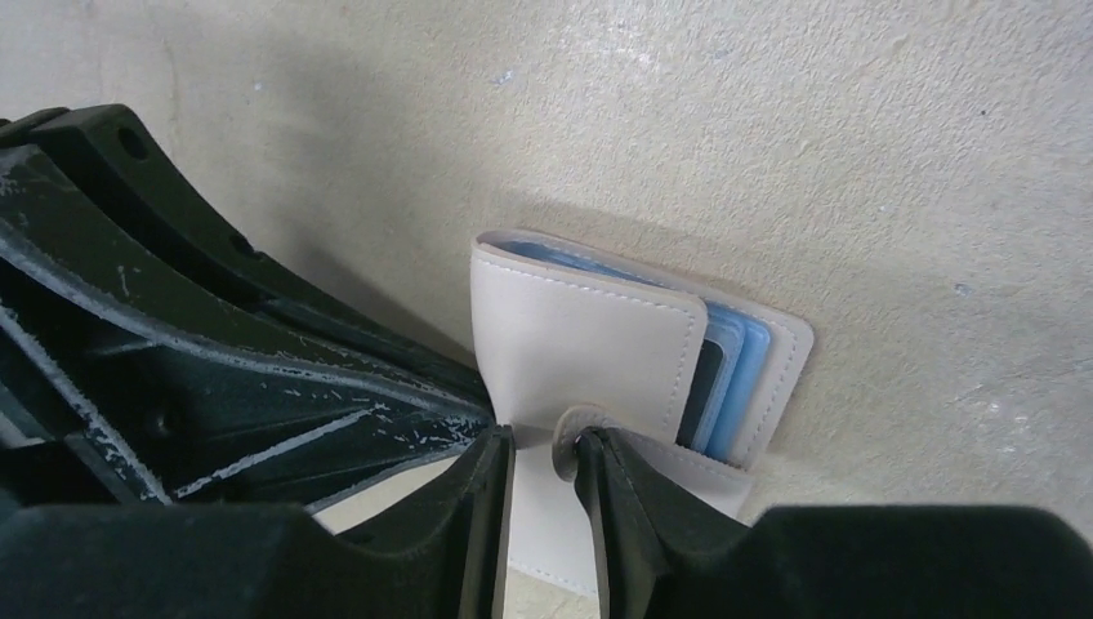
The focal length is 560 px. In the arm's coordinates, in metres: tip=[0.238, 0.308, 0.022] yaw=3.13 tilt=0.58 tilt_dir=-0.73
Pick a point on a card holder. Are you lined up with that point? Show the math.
Card holder: at (609, 335)
Where the gripper would land: (549, 416)
Gap right in the image ~ 0.017 m
Gap up in the image ~ 0.028 m
Image right, in the arm's axes = (cos(yaw), sin(yaw)) = (cos(3.13), sin(3.13)) = (-1.000, 0.012)
Image up, in the arm's axes = (-sin(yaw), cos(yaw)) = (-0.012, -1.000)
Move = gap right * image right + gap up * image up = 0.017 * (-1.000, 0.012) + 0.028 * (-0.012, -1.000) = (-0.017, -0.028) m
Goal = tip + move = (0.238, 0.308) + (-0.017, -0.028) = (0.221, 0.280) m
Distance to move = sqrt((-0.017)**2 + (-0.028)**2) = 0.033 m
Lined up (within 0.02 m)? 0.033 >= 0.02, so no
